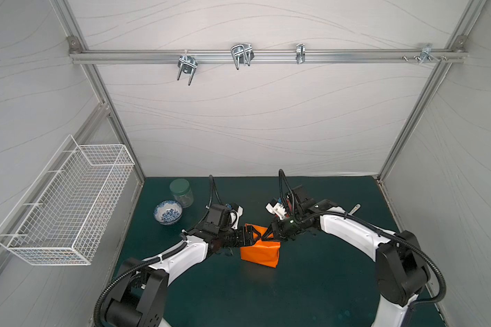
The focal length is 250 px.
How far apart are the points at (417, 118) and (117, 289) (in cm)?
117.0
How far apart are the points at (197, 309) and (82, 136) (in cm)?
67.7
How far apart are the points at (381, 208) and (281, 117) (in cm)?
60.6
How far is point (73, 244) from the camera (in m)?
0.544
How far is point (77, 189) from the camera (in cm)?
76.5
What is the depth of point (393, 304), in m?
0.522
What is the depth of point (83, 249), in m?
0.582
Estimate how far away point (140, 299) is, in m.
0.452
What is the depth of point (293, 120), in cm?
105.0
